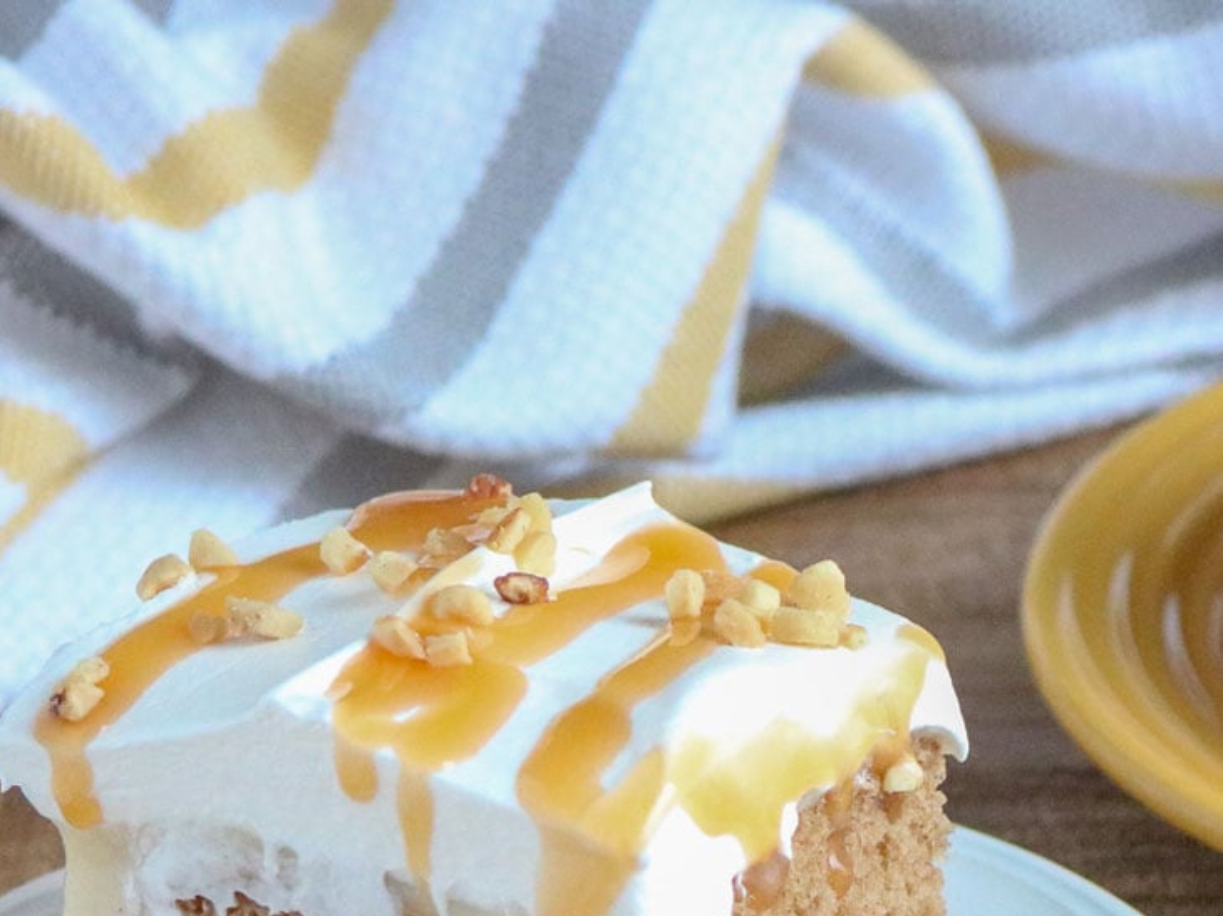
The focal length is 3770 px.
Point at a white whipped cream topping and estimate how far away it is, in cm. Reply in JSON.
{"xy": [345, 861], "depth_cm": 39.7}
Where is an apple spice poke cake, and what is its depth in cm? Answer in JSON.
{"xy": [486, 893], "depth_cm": 38.7}
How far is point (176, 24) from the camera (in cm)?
59.1
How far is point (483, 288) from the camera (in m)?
0.589
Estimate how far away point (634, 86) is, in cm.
59.2
